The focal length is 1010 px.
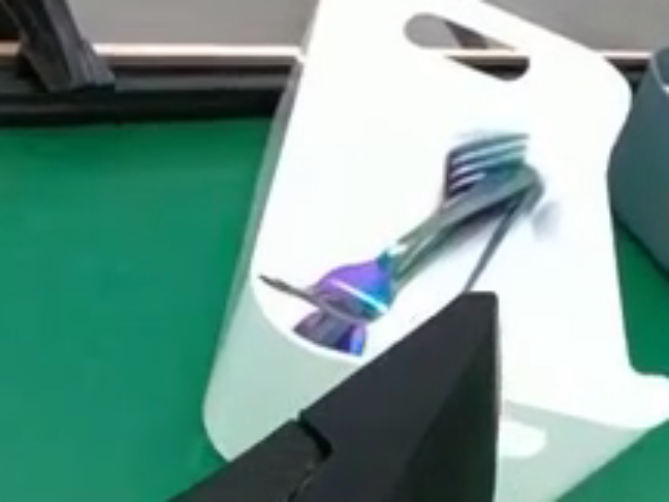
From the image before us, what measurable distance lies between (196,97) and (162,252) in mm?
74

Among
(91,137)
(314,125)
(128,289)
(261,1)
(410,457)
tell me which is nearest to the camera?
(410,457)

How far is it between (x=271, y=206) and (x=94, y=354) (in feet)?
0.29

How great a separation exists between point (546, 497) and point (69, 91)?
0.22 metres

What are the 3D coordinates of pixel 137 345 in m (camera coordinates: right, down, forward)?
(-0.062, 0.030, 0.358)

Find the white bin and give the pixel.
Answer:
(410, 261)

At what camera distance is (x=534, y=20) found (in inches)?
87.84

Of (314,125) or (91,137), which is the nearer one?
(314,125)

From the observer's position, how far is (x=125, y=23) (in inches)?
68.44

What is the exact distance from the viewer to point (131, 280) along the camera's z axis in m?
0.37

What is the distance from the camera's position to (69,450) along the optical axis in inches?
12.93

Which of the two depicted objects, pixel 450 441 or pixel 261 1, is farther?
pixel 261 1

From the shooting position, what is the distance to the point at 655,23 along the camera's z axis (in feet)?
8.03

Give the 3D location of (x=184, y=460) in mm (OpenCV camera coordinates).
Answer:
(-44, 64, 337)

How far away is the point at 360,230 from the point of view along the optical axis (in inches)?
15.27

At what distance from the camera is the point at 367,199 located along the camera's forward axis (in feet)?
1.30

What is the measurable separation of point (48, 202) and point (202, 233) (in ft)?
0.17

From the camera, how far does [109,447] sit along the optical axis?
333mm
